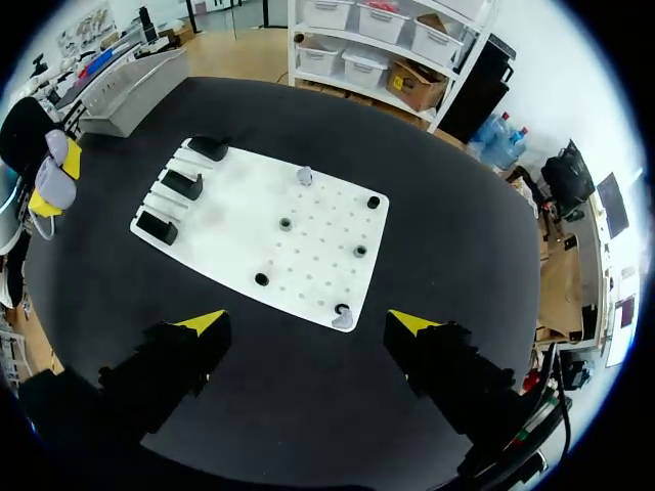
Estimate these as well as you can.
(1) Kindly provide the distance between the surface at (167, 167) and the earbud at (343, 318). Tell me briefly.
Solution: Somewhere around 29.0 cm.
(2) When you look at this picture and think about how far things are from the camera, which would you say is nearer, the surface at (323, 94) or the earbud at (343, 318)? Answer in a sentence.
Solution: That would be the earbud at (343, 318).
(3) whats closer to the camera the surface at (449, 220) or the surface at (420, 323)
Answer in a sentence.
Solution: It's the surface at (420, 323).
